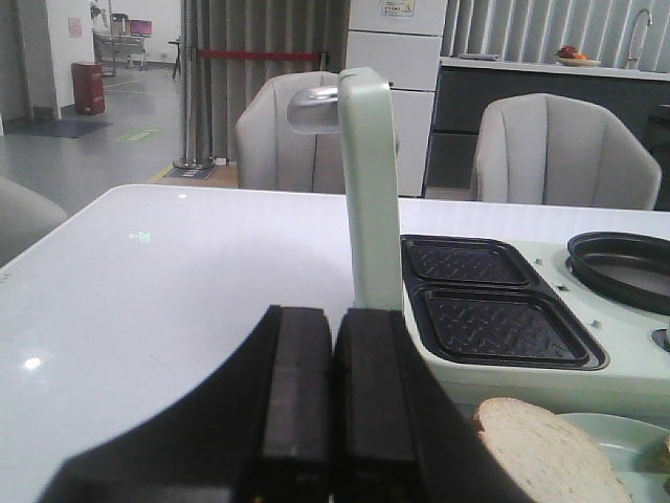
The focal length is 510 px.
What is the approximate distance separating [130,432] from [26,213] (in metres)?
0.730

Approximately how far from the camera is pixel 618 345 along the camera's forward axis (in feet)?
1.307

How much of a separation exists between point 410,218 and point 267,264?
0.944 ft

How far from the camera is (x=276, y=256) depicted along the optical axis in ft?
2.165

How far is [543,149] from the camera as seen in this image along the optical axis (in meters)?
1.388

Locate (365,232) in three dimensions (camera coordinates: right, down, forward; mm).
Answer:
(19, 2, 322)

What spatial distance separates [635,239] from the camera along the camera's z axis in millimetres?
581

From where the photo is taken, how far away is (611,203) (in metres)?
1.337

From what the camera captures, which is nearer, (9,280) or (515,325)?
(515,325)

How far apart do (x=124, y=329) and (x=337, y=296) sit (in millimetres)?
217

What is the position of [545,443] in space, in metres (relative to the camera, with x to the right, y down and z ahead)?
(0.133, 0.137, 0.328)

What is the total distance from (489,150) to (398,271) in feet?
3.456

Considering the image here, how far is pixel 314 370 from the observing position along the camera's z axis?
0.303 ft

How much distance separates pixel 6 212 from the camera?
676 mm

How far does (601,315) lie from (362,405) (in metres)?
0.423

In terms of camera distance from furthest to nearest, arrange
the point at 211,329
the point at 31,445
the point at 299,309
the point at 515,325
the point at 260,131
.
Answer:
the point at 260,131 > the point at 211,329 > the point at 515,325 > the point at 31,445 > the point at 299,309

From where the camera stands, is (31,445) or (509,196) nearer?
(31,445)

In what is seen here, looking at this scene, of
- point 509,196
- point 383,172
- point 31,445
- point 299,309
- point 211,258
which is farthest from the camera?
point 509,196

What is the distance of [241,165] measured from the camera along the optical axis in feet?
4.971

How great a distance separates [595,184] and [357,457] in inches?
57.81

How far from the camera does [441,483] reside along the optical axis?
0.065 metres

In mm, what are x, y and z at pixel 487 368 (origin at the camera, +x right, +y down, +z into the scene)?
(105, 97, 359)

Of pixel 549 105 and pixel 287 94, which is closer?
pixel 549 105
